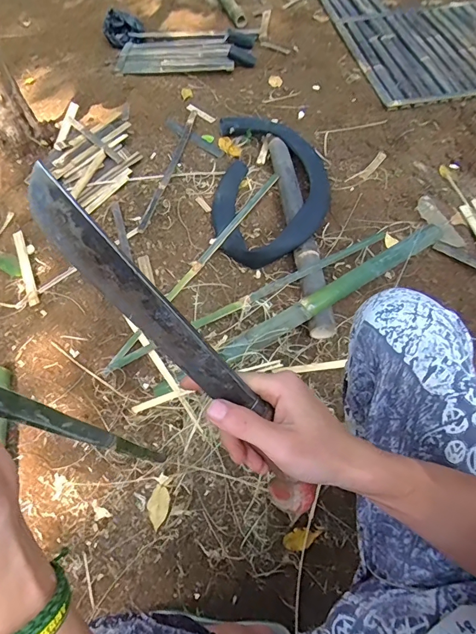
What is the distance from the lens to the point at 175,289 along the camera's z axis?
3.406ft

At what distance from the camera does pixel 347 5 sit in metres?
2.058

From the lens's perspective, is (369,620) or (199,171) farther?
(199,171)

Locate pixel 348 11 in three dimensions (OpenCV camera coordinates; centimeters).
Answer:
(55.3, -152.7, 200.4)

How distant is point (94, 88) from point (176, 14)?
0.795 meters

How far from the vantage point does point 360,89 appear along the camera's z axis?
1545mm

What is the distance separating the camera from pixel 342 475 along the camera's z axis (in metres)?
0.302

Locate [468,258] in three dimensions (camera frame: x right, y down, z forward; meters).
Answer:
(0.596, -0.151, 1.040)

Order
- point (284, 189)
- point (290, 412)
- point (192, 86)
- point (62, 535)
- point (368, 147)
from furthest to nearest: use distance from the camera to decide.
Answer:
1. point (192, 86)
2. point (368, 147)
3. point (284, 189)
4. point (62, 535)
5. point (290, 412)

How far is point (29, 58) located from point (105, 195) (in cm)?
128.1

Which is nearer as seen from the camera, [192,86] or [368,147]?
[368,147]

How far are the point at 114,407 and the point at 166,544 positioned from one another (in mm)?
303

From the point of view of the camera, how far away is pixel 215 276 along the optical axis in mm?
1060

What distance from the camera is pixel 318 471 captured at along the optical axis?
0.295 meters

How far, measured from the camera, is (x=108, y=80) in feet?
5.299

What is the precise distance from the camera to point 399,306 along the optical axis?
0.435 meters

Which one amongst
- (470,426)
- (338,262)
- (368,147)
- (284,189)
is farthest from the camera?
(368,147)

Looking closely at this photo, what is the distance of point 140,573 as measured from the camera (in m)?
0.726

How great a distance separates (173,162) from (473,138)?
1.003m

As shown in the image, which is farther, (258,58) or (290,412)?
(258,58)

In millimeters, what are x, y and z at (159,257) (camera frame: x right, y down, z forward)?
(-209, -158, 1072)

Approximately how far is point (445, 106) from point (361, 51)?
0.517m

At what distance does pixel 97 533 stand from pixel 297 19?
229.2 cm
